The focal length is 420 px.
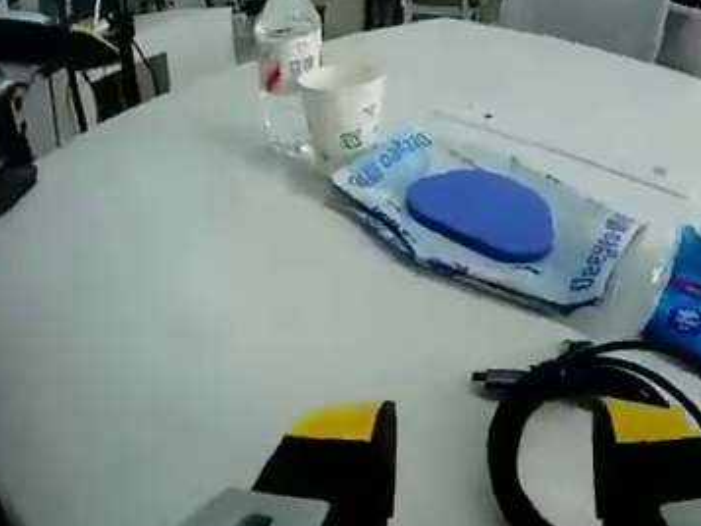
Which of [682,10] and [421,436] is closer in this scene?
[421,436]

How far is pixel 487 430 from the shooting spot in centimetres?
17.4

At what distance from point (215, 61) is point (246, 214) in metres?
1.909

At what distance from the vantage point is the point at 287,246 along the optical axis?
292 millimetres

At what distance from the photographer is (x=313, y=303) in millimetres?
249

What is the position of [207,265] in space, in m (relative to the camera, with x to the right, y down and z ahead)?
(-0.104, 0.004, 0.285)

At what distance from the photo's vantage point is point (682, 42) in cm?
107.9

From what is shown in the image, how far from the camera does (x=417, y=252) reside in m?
0.259

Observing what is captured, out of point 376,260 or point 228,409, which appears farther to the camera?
point 376,260

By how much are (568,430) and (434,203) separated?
0.177m

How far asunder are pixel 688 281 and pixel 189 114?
23.08 inches

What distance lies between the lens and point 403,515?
0.152 m

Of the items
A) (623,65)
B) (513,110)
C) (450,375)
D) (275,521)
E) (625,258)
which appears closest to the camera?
(275,521)

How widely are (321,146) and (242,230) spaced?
0.307 feet

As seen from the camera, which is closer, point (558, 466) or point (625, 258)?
point (558, 466)

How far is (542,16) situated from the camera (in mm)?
876

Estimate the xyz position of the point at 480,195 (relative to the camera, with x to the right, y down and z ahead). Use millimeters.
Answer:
(92, -49, 284)

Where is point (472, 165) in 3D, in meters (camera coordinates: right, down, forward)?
(0.096, -0.078, 0.314)

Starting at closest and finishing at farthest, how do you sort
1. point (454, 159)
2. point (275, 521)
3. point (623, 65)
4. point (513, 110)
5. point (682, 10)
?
1. point (275, 521)
2. point (454, 159)
3. point (513, 110)
4. point (623, 65)
5. point (682, 10)

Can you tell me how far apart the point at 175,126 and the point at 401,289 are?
1.358 feet

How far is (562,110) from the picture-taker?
43.7 centimetres

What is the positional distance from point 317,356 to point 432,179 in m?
0.163

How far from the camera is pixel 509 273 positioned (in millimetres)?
230
